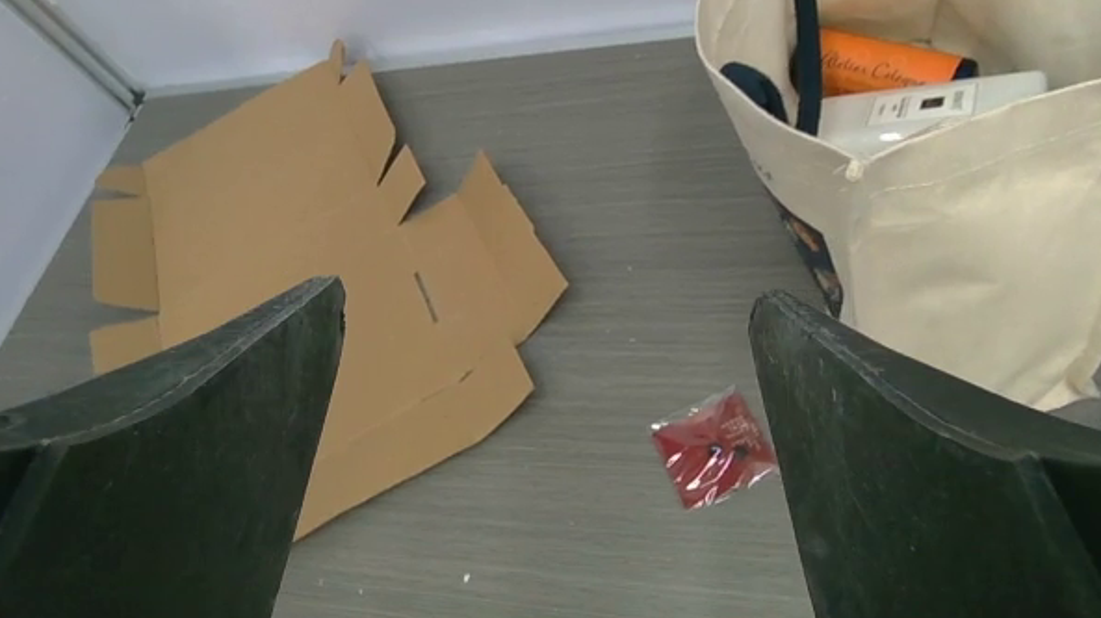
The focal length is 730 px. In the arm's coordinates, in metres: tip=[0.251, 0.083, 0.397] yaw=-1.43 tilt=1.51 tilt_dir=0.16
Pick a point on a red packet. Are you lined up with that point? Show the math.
Red packet: at (713, 448)
Spot straight below the gripper: (737, 598)
Error right in the picture ≈ -0.004 m
Error up in the picture ≈ 0.093 m
Picture right, in the arm's axes = (cos(yaw), sin(yaw)) = (cos(-1.43), sin(-1.43)) = (0.140, -0.990)
Picture up, in the arm's axes = (-sin(yaw), cos(yaw)) = (0.990, 0.140)
Move = error right * picture right + error up * picture up = -0.004 * (0.140, -0.990) + 0.093 * (0.990, 0.140) = (0.092, 0.017) m
Goal = tip + move = (0.251, 0.083) + (0.092, 0.017) = (0.343, 0.100) m
Distance to move = sqrt(0.092^2 + 0.017^2) = 0.094 m
Lined up (within 0.02 m)? 0.094 >= 0.02, so no
